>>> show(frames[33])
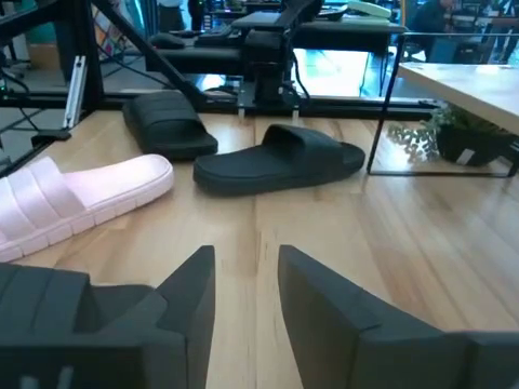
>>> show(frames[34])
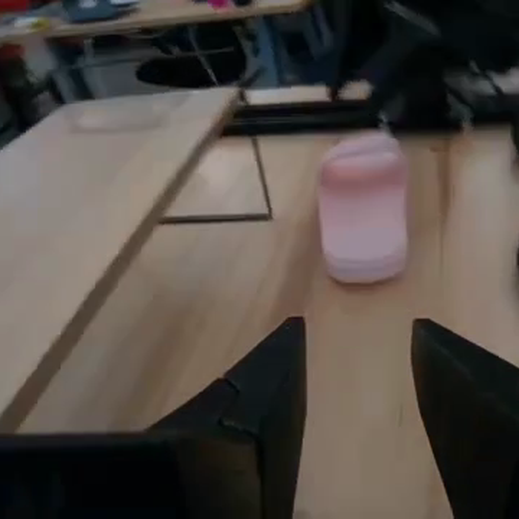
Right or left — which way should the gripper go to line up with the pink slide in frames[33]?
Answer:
left
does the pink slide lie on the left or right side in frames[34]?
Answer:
right
